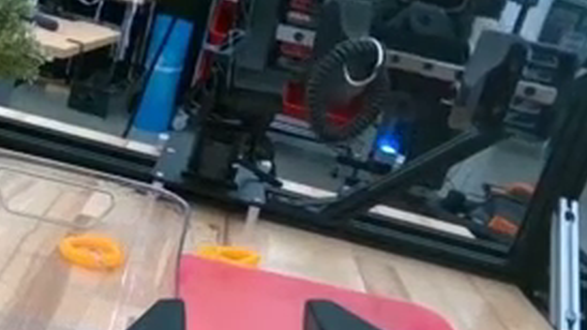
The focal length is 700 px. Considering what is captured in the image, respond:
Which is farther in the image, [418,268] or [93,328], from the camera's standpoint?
[418,268]

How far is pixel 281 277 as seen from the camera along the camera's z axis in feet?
1.535

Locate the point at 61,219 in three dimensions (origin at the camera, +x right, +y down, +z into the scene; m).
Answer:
(-0.209, 0.049, 0.600)

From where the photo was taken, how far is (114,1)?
11.181ft

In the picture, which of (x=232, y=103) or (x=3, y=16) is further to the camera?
(x=232, y=103)

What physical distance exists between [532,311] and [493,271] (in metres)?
0.082

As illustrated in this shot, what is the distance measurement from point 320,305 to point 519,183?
2.726 feet

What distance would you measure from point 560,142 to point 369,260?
24.2cm

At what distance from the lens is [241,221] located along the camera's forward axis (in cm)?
78.3

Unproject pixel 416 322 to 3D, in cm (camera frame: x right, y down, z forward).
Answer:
(8.1, 10.6, 47.6)

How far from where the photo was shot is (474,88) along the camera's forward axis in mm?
452

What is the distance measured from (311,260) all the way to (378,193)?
14.0cm

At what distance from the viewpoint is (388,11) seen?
468mm

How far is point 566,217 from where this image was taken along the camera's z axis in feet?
2.660

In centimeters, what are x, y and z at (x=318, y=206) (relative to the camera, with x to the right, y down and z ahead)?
(2.7, 5.1, 84.9)

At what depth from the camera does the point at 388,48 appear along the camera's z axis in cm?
46.4

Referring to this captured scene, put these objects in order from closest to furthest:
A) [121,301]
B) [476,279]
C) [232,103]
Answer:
[121,301] → [232,103] → [476,279]

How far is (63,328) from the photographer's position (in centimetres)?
43.6

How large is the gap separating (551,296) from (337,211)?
0.807 feet

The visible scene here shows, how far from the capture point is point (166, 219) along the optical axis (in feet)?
2.223

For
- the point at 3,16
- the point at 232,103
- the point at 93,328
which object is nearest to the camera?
the point at 93,328

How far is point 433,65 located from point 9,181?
1.379ft
